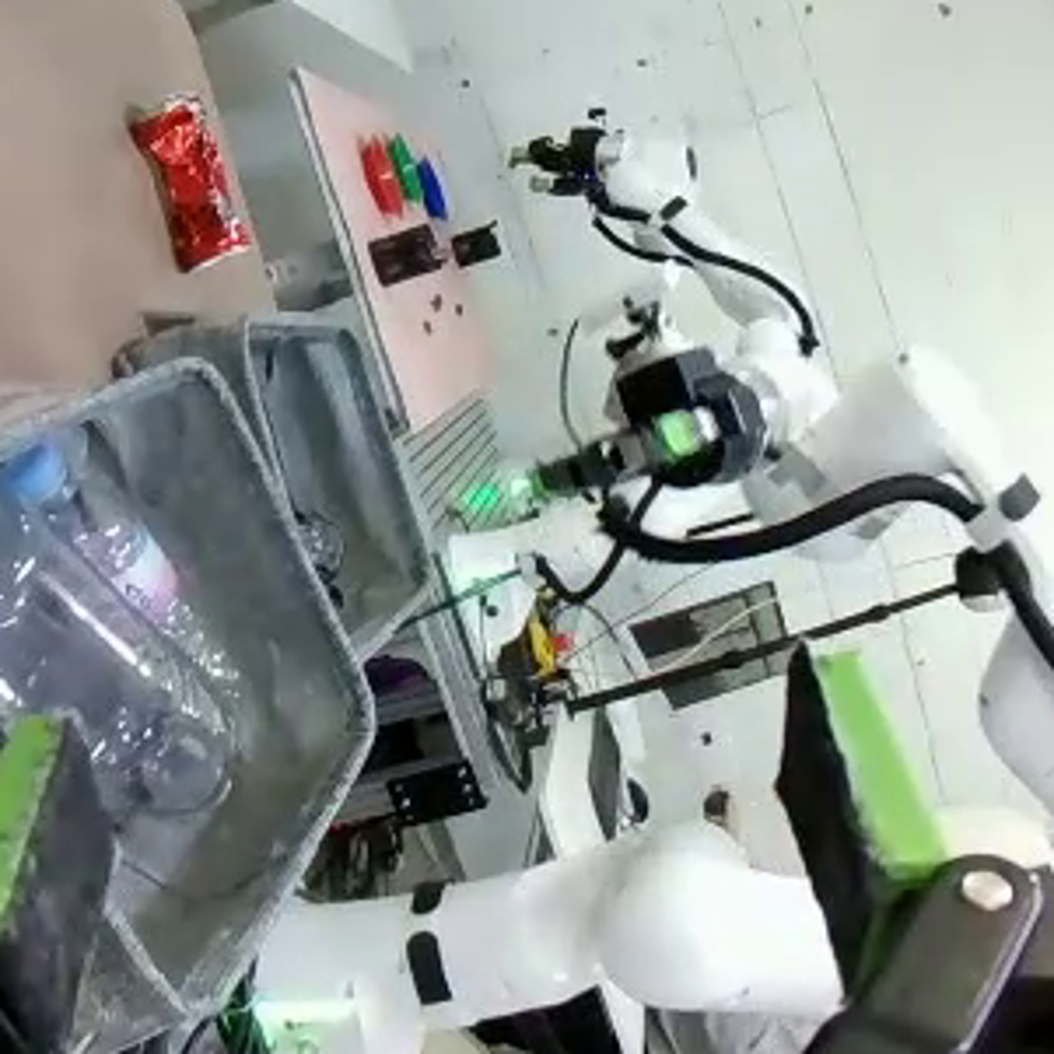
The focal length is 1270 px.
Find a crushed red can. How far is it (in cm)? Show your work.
Position in the image: (169, 131)
Edge pixels: (161, 101), (218, 259)
Size in the image = sqrt((218 - 161)^2 + (259 - 101)^2) = 168 px
True size: about 12.2 cm
Depth = focal length * true size / size in the image = 1270 * 12.2 / 168 = 92.2 cm
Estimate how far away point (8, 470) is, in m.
0.557
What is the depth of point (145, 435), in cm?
66.1
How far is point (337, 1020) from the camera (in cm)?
86.9
